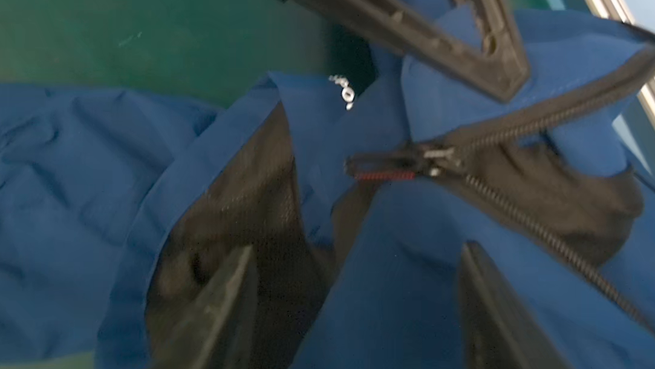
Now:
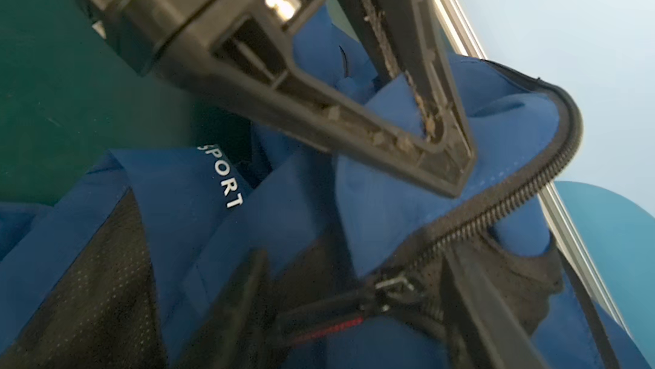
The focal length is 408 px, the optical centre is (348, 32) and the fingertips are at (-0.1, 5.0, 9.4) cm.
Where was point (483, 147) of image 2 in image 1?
[538, 68]
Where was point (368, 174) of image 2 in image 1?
[428, 72]
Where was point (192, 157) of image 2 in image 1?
[326, 85]
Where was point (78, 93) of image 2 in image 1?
[246, 30]
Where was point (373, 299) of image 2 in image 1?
[423, 163]
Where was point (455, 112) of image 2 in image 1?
[510, 35]
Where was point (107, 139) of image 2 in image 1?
[265, 67]
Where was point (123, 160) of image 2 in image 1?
[276, 79]
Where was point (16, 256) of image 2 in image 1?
[206, 135]
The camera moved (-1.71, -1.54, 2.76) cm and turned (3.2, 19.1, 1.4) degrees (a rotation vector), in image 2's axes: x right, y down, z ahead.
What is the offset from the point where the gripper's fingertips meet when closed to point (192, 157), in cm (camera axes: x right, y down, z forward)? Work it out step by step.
Same point in image 1: (326, 85)
Lens distortion: small, but non-square pixels can throw off triangulation
Estimated depth ≈ 24.1 cm
Right of the camera ≈ -9.2 cm
Down from the camera ≈ 6.9 cm
From the fingertips = (right, down, depth) - fingertips = (-9.2, 6.9, 24.1) - (-0.1, 5.0, 9.4) = (-9.1, 1.9, 14.7) cm
Would the fingertips close on that exact spot? no
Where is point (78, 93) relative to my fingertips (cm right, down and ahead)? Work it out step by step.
Same point in image 1: (246, 30)
Lens distortion: small, but non-square pixels can throw off triangulation
Estimated depth ≈ 25.2 cm
Right of the camera ≈ -16.7 cm
Down from the camera ≈ 3.5 cm
From the fingertips = (right, down, depth) - fingertips = (-16.7, 3.5, 25.2) - (-0.1, 5.0, 9.4) = (-16.6, -1.5, 15.8) cm
Would the fingertips close on that exact spot? no
